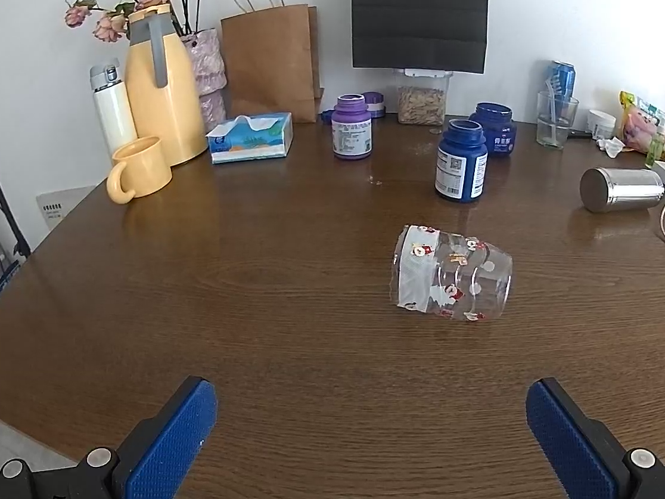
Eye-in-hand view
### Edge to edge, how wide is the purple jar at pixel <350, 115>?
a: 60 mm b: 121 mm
a

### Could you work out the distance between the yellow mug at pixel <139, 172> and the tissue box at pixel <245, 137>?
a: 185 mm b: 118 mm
a

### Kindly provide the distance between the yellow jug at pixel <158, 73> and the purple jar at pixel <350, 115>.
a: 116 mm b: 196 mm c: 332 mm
c

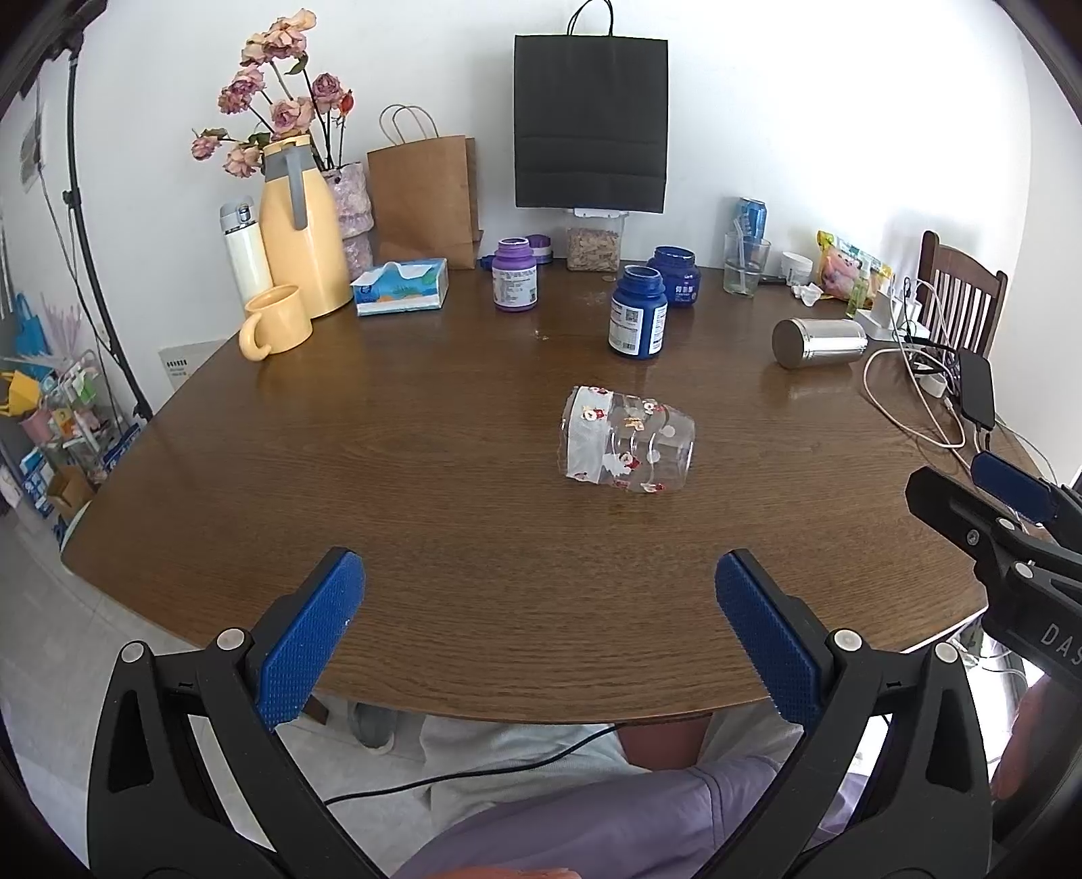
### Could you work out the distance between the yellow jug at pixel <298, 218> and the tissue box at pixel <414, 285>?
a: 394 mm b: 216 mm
b

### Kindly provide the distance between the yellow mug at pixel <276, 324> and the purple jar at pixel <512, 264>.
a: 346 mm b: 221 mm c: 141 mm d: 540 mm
a

